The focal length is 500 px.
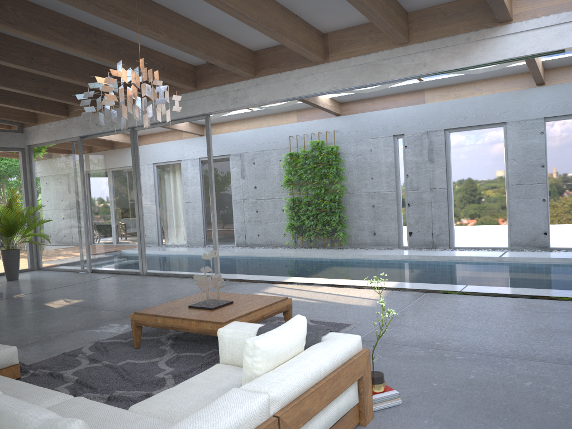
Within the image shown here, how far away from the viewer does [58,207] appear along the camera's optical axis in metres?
10.4

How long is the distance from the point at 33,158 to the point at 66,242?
6.76ft

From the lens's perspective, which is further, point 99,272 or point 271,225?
point 271,225

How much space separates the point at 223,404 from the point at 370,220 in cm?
948

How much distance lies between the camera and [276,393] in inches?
84.4

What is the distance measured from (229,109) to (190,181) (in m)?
1.48

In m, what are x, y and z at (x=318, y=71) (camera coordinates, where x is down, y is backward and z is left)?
(-1.98, -6.85, -0.44)

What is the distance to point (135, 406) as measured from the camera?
262 cm

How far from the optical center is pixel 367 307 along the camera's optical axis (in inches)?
224

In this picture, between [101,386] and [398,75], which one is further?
[398,75]

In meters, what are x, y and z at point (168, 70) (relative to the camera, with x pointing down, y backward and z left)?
(-2.19, -7.53, 1.78)

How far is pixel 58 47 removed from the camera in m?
6.11

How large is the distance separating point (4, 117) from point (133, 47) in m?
4.58

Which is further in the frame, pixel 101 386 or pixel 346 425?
pixel 101 386

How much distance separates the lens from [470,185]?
10.1 m

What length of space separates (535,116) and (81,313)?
844cm

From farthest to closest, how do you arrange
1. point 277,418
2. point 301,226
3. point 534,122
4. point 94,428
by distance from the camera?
point 301,226 > point 534,122 > point 94,428 > point 277,418

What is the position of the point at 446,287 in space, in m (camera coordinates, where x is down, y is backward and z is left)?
(0.97, -6.57, -2.12)

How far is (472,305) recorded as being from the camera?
5517mm

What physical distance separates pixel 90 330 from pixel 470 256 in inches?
264

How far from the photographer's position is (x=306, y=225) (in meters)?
11.8

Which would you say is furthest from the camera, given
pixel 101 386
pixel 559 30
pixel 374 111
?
pixel 374 111

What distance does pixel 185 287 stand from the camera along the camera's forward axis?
25.1ft
